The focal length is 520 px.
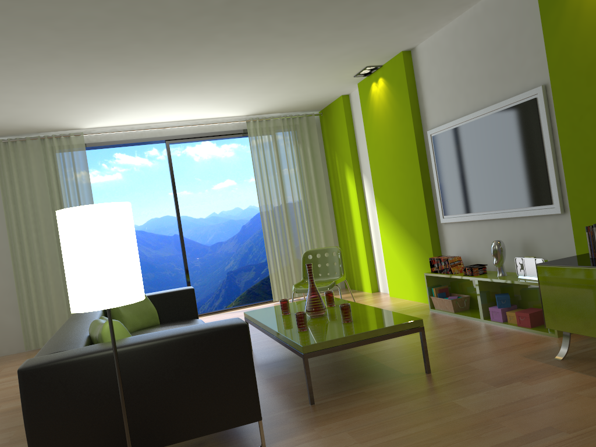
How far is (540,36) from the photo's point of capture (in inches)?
146

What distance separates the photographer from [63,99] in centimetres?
516

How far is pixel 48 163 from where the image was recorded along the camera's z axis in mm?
6377

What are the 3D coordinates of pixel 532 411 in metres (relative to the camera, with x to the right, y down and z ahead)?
(1.12, 0.90, 2.46)

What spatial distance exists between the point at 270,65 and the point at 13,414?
12.1 ft

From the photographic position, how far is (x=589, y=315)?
9.49 feet

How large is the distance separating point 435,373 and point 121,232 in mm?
2165

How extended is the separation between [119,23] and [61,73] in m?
1.11

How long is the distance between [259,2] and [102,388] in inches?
107

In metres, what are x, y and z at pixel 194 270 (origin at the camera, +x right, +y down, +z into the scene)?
(-2.62, 1.20, 13.08)

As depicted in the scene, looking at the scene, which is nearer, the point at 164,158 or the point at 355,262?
the point at 355,262

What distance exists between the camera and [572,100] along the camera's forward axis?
11.2 feet

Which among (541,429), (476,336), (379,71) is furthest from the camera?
(379,71)

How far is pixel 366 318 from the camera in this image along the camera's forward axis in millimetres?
3509

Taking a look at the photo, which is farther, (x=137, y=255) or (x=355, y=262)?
(x=355, y=262)

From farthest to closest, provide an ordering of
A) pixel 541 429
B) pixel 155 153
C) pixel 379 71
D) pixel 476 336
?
1. pixel 155 153
2. pixel 379 71
3. pixel 476 336
4. pixel 541 429

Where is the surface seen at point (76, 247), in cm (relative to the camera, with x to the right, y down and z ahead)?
(-83, 9, 193)

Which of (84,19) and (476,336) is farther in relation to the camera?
(476,336)

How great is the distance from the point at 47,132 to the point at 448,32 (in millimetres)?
4825

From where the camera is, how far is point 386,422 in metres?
2.59

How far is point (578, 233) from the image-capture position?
3.51 metres

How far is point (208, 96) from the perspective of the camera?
5.89 meters

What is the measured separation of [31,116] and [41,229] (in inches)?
57.0
